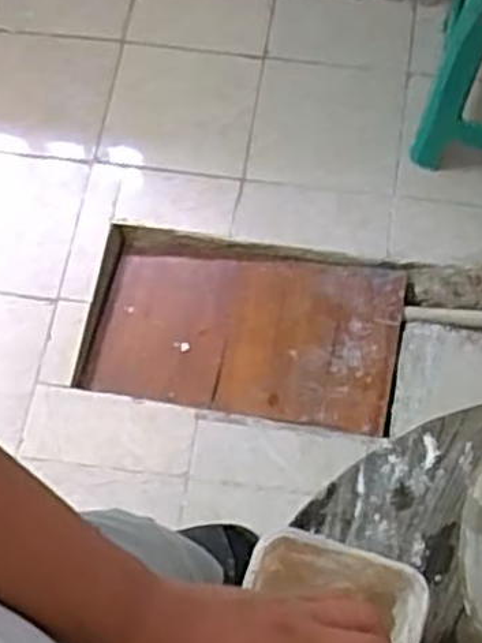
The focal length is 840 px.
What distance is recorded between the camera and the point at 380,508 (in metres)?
0.660

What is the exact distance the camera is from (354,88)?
1.713 metres

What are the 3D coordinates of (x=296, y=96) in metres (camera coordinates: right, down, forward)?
(0.115, -0.455, 1.714)

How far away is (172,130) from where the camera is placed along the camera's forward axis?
171.1cm

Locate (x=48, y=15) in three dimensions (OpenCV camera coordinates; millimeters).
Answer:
(-410, -653, 1851)

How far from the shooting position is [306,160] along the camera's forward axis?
1661 mm

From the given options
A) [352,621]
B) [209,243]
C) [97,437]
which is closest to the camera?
[352,621]

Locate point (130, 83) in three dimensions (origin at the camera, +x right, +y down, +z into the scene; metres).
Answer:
(-0.224, -0.484, 1.751)

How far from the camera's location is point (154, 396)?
1554mm

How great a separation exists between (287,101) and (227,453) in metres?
0.731

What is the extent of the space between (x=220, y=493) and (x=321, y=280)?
1.472ft

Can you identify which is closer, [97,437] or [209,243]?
[97,437]

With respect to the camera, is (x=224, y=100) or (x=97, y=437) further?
(x=224, y=100)

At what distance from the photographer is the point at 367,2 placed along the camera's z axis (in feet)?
5.893

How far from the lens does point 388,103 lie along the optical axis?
5.532ft

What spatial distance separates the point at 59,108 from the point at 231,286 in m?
0.529

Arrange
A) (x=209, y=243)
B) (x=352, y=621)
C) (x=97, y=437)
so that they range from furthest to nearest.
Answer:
(x=209, y=243) → (x=97, y=437) → (x=352, y=621)

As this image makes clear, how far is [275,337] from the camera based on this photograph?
5.140 feet

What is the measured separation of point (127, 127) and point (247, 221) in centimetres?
31.8

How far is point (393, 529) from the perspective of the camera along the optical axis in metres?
0.653

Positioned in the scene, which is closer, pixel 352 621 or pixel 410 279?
pixel 352 621

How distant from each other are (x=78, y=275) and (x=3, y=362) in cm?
21.1

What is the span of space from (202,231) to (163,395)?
1.081 ft
